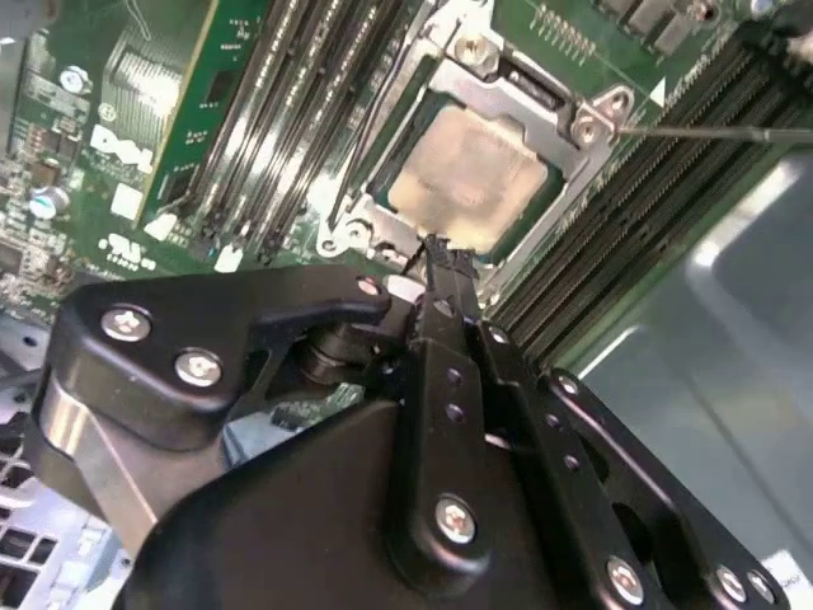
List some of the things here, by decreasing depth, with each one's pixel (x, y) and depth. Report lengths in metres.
green computer motherboard: [144, 137], 0.164 m
green RAM module: [231, 28], 0.127 m

